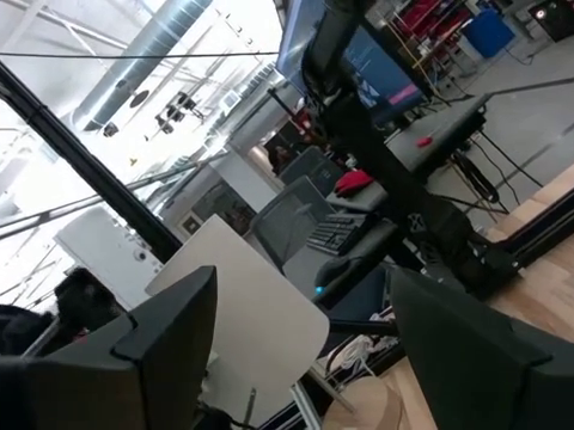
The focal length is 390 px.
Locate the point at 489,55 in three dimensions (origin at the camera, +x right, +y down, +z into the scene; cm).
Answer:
(283.2, -223.5, 555.2)

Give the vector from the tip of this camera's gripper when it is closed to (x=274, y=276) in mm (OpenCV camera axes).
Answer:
(-25, 73, 473)

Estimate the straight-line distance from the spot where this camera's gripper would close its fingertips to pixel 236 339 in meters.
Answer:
0.452

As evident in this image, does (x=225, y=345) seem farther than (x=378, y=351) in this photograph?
No

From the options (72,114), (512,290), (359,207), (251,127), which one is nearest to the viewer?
(512,290)

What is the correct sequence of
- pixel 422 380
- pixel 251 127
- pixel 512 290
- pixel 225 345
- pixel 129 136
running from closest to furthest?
pixel 422 380 < pixel 225 345 < pixel 512 290 < pixel 129 136 < pixel 251 127

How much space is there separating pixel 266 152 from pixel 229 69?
1.183m

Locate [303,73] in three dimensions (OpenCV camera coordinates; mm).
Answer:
(23, -211, 582)

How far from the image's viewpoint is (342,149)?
638mm

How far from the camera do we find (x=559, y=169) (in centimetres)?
248.1

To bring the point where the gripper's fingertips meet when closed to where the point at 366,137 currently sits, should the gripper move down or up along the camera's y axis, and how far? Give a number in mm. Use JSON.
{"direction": "up", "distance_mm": 141}

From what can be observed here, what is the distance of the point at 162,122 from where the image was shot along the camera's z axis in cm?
506.4

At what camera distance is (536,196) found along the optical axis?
782 mm

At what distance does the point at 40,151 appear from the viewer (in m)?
3.693

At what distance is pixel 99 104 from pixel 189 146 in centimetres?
168.0

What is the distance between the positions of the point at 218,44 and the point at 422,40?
296.9 cm

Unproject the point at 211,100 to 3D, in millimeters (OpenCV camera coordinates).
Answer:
(-1013, -1514, 5124)

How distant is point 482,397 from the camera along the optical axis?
2.76 inches

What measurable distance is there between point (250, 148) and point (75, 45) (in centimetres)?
243.4

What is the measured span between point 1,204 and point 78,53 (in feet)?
5.627

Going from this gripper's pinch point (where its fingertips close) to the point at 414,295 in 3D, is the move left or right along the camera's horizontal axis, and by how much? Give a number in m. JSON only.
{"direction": "right", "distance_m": 0.025}

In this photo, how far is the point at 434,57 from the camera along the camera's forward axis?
18.735ft

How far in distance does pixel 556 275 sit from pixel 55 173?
4.342m

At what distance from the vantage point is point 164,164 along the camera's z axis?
515.3 cm

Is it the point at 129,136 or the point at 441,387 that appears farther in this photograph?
the point at 129,136

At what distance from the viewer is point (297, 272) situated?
140.2 cm

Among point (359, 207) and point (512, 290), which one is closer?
point (512, 290)
